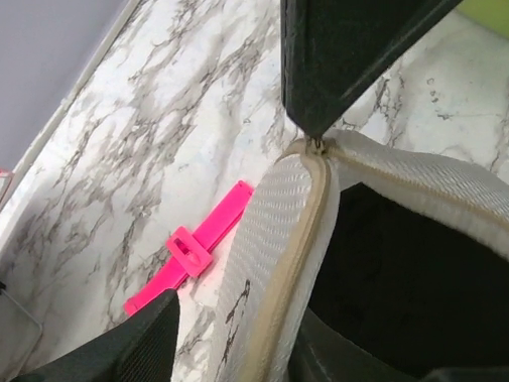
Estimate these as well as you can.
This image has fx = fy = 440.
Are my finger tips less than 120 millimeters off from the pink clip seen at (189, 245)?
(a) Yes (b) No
b
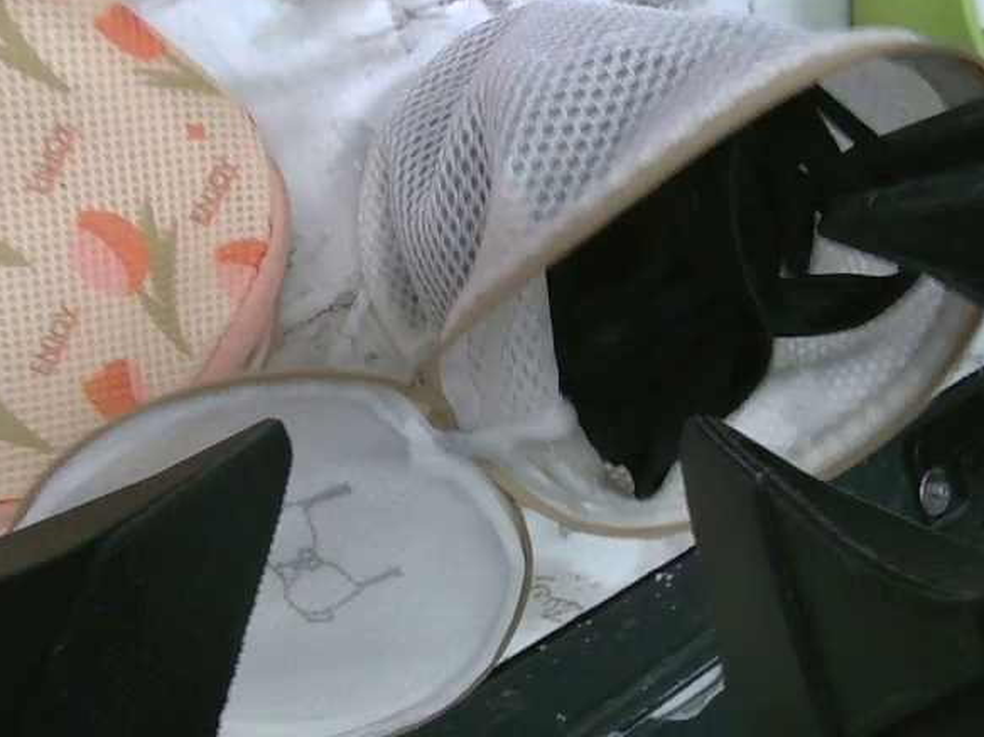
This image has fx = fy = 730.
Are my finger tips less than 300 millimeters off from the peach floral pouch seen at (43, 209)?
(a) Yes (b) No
a
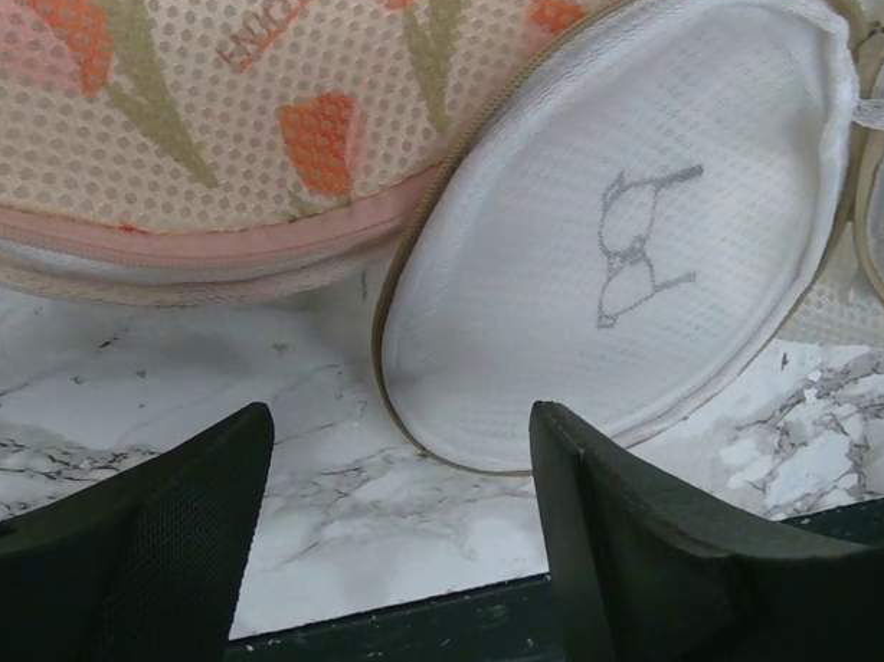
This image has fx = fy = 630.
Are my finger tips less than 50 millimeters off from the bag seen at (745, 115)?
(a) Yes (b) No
b
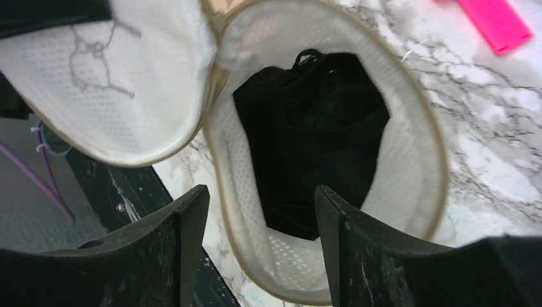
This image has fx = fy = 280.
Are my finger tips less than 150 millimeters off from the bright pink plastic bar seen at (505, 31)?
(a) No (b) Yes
a
